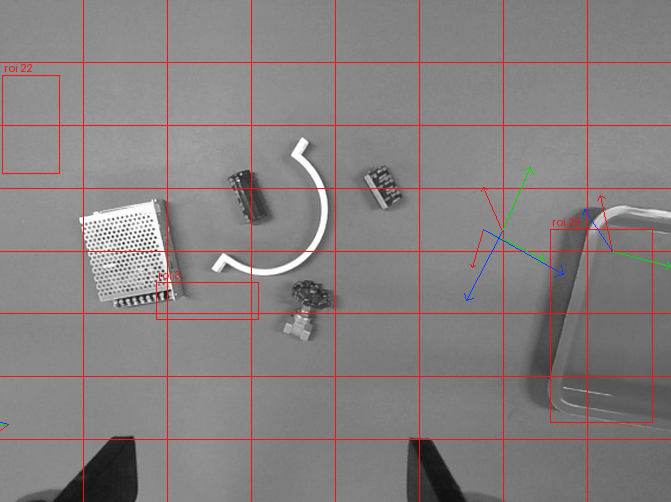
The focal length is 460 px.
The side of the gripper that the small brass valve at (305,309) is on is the right.
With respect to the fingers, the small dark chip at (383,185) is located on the right.
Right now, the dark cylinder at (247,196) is 44.0 cm from the gripper tips.
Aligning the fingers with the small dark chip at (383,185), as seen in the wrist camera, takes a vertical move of 15.2 cm up.
